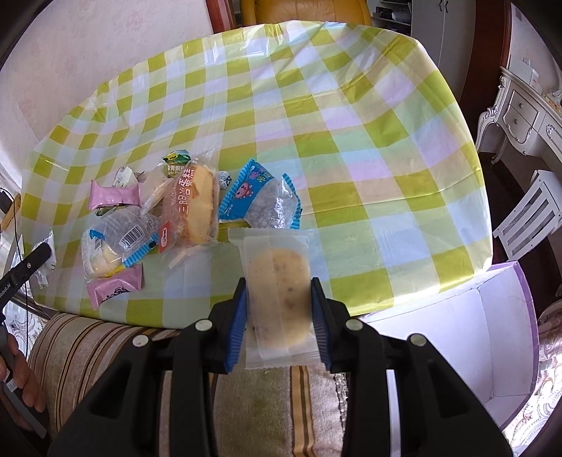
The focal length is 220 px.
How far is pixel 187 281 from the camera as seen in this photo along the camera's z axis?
20.6 centimetres

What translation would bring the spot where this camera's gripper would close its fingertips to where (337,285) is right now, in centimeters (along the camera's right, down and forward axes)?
(5.0, 1.2, 5.6)

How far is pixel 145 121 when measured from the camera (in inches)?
16.51

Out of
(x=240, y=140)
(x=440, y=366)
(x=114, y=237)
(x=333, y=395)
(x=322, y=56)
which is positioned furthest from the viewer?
(x=322, y=56)

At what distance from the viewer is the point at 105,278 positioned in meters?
0.186

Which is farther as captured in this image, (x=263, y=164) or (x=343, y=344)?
(x=263, y=164)

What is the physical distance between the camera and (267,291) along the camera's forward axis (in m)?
0.110

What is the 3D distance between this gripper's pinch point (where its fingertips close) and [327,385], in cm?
9.2

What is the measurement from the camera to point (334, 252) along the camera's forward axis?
7.99 inches

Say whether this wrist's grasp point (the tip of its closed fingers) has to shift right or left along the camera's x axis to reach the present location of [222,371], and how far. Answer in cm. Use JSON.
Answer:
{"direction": "left", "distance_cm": 2.1}

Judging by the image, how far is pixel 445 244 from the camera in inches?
7.36

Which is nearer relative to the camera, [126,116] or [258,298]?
[258,298]

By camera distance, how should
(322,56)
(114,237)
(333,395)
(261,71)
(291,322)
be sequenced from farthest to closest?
(261,71) → (322,56) → (114,237) → (333,395) → (291,322)

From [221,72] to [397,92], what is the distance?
0.415 metres

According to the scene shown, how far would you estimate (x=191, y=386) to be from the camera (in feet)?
0.156

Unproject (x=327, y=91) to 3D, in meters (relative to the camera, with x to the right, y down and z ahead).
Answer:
(0.088, -0.261, 0.337)

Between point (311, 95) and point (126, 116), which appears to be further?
point (126, 116)

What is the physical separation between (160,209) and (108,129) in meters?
0.481

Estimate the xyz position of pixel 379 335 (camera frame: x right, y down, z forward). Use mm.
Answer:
(37, 39, 68)

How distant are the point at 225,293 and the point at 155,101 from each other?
538 mm

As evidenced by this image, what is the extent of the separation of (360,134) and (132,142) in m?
0.489

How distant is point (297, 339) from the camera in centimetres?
10.6

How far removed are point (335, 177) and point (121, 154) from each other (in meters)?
0.470

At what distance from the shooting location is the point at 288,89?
36.5cm

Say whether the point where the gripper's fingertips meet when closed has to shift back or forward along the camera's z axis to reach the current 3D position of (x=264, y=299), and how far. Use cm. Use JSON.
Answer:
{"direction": "back", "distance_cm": 2.0}

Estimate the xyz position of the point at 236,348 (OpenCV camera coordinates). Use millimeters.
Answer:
(-18, 48, 78)

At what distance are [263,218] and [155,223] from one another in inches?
4.97
